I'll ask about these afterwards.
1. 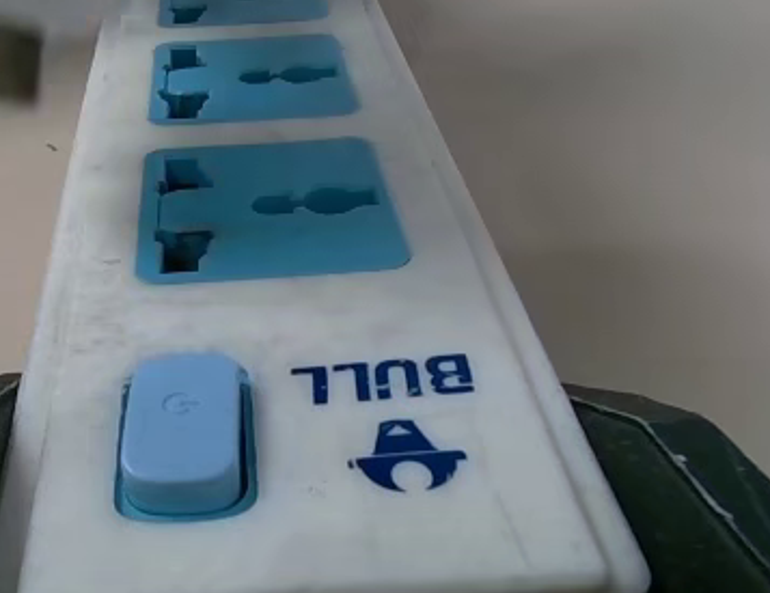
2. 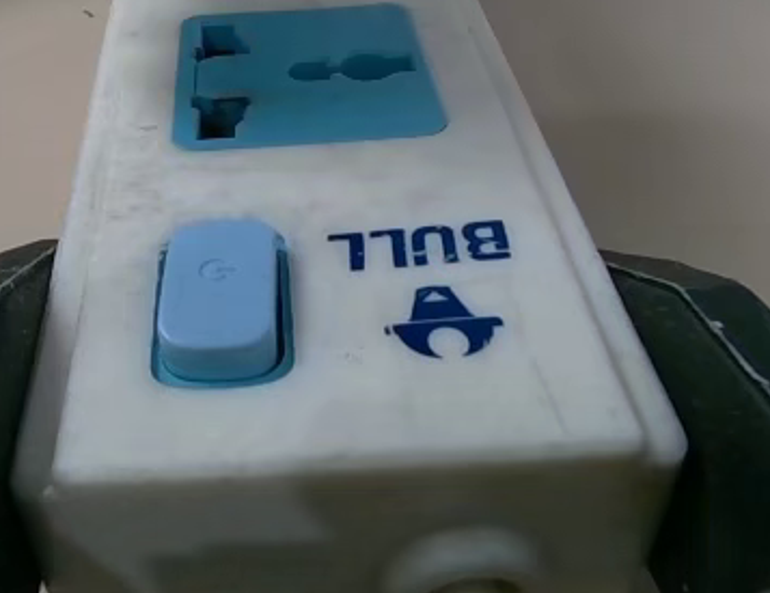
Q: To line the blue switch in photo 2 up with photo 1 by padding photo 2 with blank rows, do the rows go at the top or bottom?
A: top
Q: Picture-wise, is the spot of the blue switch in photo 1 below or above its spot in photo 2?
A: below
